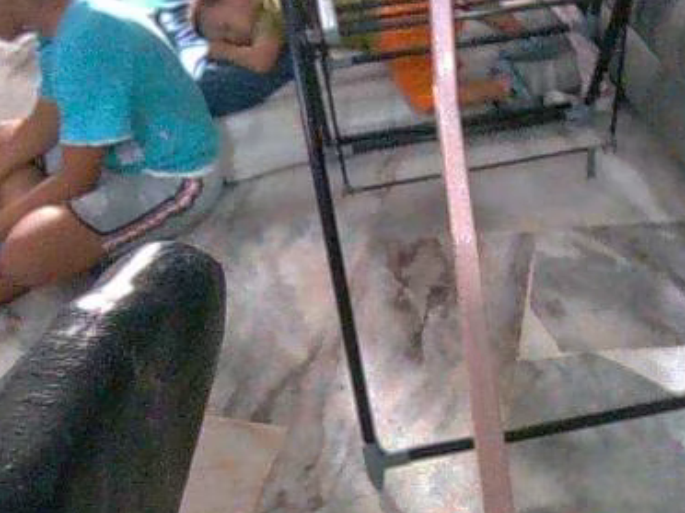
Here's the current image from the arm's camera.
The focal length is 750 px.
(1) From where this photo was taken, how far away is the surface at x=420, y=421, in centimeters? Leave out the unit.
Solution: 103
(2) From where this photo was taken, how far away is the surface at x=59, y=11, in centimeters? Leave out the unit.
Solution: 124
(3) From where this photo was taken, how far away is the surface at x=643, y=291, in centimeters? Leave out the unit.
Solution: 114
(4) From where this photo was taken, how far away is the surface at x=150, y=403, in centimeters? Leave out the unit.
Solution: 8
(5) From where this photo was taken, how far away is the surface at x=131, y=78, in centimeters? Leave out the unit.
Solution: 124
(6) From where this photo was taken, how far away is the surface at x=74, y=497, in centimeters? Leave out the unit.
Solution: 6
